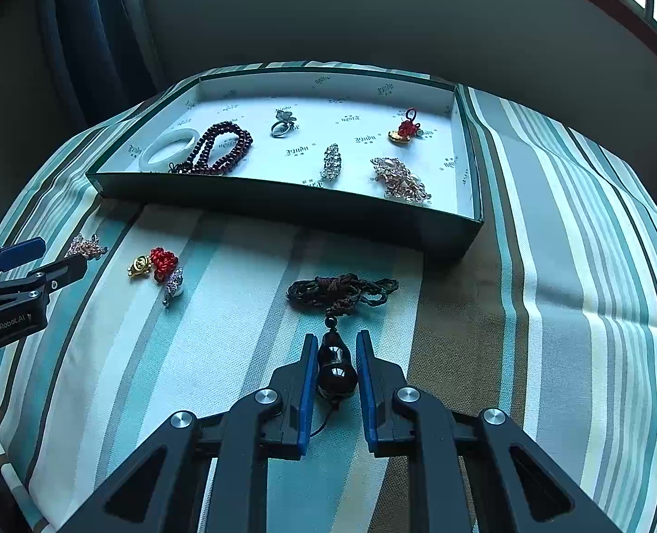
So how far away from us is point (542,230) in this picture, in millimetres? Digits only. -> 166
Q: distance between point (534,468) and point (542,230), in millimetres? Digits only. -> 186
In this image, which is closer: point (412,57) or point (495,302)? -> point (495,302)
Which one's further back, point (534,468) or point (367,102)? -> point (367,102)
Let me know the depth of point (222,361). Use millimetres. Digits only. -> 130
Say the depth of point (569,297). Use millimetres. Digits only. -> 135
